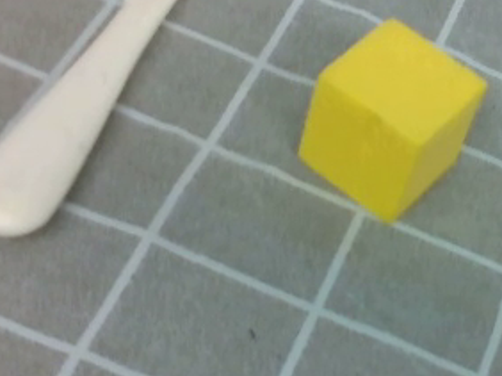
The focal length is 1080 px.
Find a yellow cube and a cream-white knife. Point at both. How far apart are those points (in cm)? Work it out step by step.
Yellow cube: pixel (394, 106), depth ≈ 29.1 cm
Cream-white knife: pixel (22, 180), depth ≈ 27.9 cm
Difference in the image plane ≈ 9.8 cm
Depth difference = 29.1 - 27.9 = 1.2 cm
Total distance = sqrt(difference in the image plane^2 + depth difference^2) = sqrt(9.8^2 + 1.2^2) = 9.9 cm
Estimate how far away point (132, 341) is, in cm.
27.2
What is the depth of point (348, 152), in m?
0.303
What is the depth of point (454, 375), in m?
0.291
